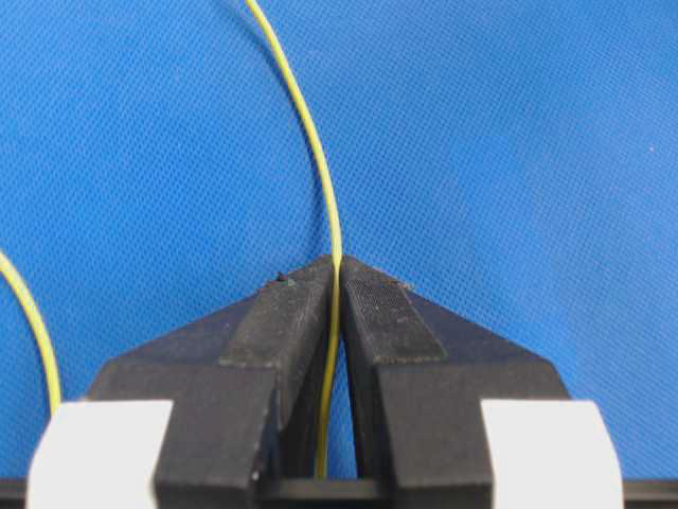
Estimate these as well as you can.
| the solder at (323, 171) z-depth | 146 mm |
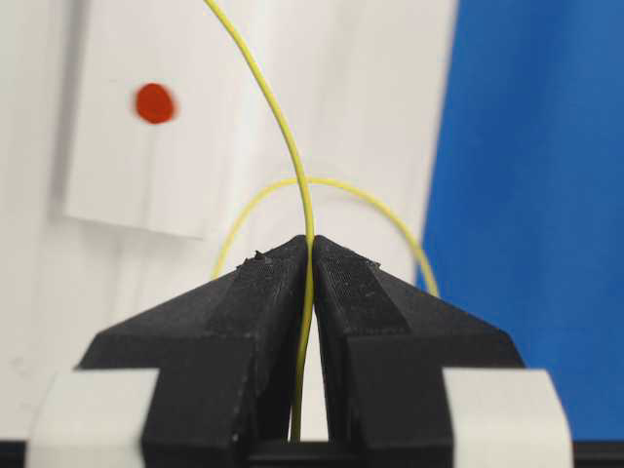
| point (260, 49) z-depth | 254 mm |
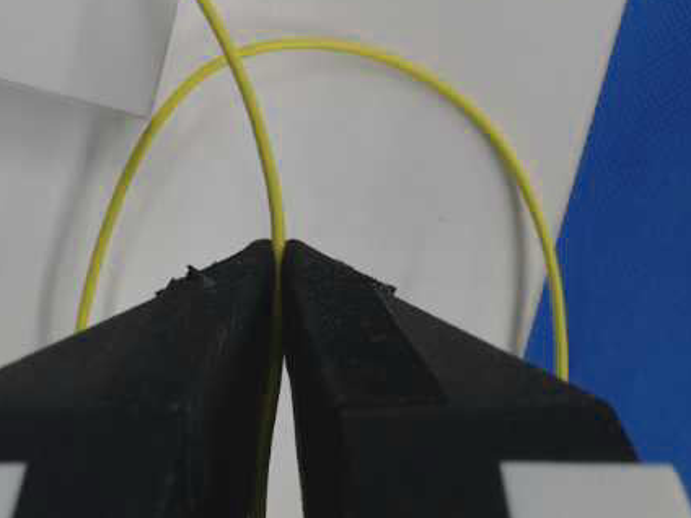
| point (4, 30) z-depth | 181 mm |
